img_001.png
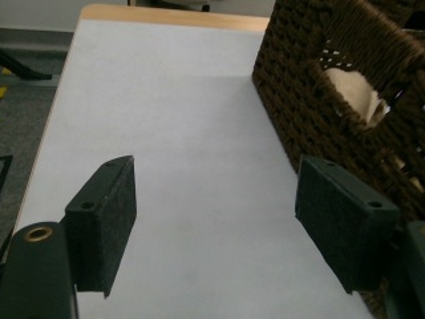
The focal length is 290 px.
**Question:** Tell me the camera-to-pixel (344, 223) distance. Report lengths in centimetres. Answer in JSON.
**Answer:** {"result_cm": 7.8}

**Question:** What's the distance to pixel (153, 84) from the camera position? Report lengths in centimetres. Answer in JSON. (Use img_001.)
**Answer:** {"result_cm": 29.8}

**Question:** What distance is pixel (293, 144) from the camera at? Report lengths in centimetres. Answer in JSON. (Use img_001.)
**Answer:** {"result_cm": 25.3}

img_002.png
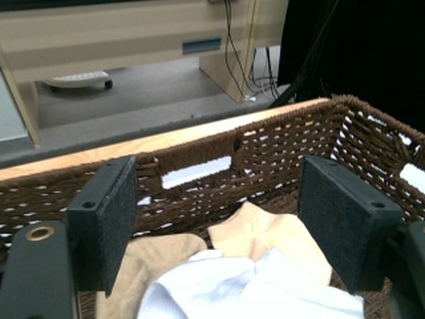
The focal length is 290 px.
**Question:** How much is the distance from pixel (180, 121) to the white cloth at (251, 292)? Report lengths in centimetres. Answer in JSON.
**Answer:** {"result_cm": 143.2}

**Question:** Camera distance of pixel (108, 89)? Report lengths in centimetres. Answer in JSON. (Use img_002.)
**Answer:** {"result_cm": 184.9}

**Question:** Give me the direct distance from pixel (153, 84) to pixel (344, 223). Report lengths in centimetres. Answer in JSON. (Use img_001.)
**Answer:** {"result_cm": 25.8}

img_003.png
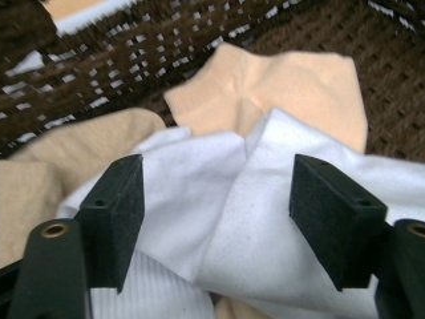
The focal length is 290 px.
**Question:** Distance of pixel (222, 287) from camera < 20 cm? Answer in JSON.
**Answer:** {"result": true}

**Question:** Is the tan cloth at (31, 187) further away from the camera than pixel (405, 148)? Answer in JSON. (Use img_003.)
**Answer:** {"result": false}

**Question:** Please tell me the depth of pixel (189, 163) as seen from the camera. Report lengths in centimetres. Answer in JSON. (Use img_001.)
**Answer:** {"result_cm": 23.6}

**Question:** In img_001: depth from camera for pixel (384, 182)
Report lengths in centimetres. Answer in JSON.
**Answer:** {"result_cm": 17.2}

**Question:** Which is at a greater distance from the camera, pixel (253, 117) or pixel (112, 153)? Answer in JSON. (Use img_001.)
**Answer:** {"result": "pixel (253, 117)"}

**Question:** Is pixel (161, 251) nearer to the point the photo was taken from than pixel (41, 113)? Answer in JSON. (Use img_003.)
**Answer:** {"result": true}

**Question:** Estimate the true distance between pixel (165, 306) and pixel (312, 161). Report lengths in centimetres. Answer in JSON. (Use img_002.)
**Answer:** {"result_cm": 18.4}

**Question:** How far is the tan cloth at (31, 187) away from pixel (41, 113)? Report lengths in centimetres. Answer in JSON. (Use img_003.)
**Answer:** {"result_cm": 4.5}

